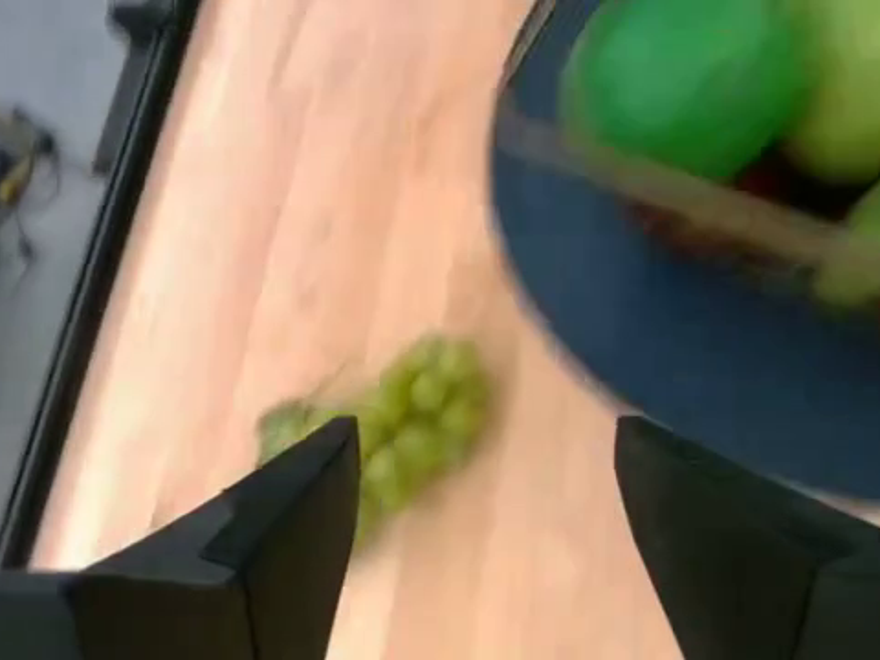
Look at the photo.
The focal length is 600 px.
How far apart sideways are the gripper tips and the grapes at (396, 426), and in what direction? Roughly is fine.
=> Just about 3 cm to the left.
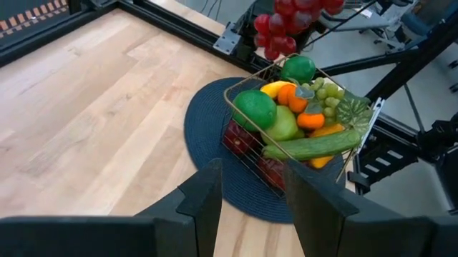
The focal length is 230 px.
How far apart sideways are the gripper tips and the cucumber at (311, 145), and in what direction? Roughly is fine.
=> Just about 12 cm to the right.
